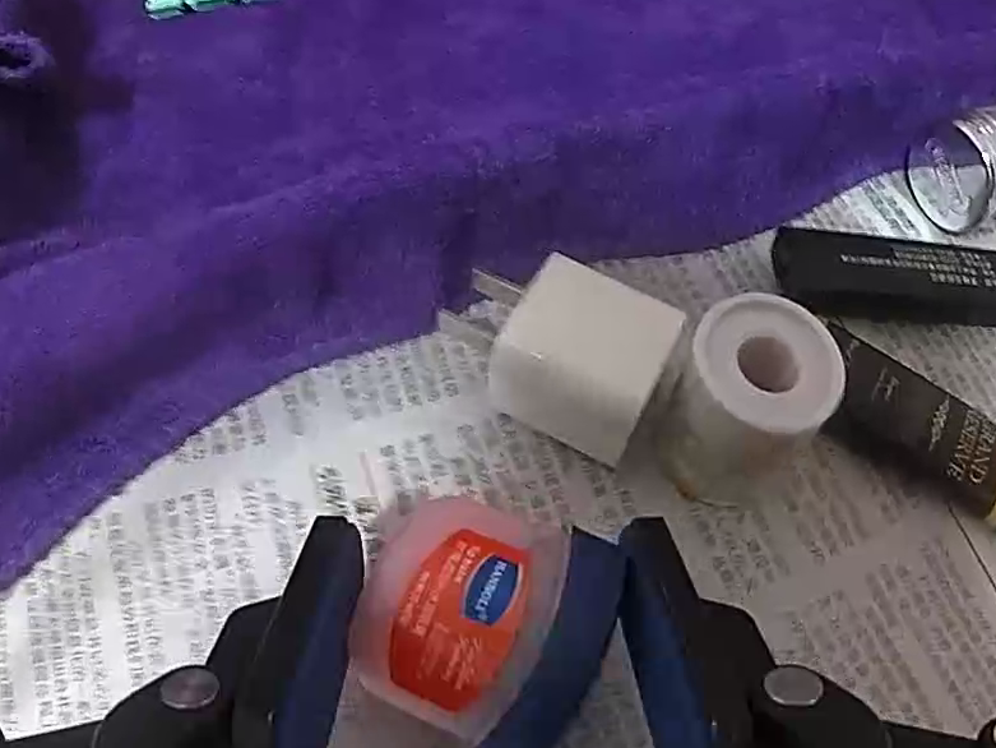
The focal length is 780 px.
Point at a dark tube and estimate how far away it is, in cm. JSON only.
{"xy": [948, 444], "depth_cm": 14.2}
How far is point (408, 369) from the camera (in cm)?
16.0
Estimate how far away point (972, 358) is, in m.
0.17
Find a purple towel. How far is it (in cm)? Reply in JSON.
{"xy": [438, 93], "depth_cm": 20.1}
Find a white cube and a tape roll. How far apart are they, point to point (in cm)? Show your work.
White cube: pixel (584, 355), depth: about 13.5 cm
Tape roll: pixel (756, 393), depth: about 12.7 cm
Offset across the image: about 2.9 cm
Depth offset = 13.5 - 12.7 = 0.8 cm
Distance = sqrt(offset across the image^2 + depth offset^2) = sqrt(2.9^2 + 0.8^2) = 3.0 cm
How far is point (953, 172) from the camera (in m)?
0.18
